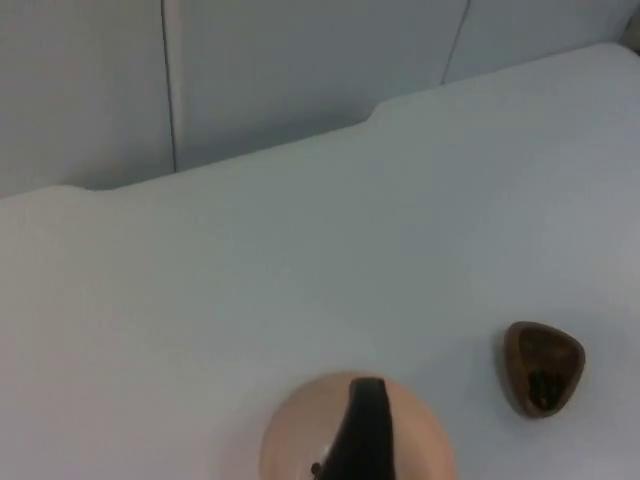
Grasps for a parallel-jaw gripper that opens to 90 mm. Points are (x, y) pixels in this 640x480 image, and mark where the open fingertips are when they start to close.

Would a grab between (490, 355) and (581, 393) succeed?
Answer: Yes

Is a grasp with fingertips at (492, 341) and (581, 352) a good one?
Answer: Yes

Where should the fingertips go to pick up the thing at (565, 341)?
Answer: [[489, 353], [581, 395]]

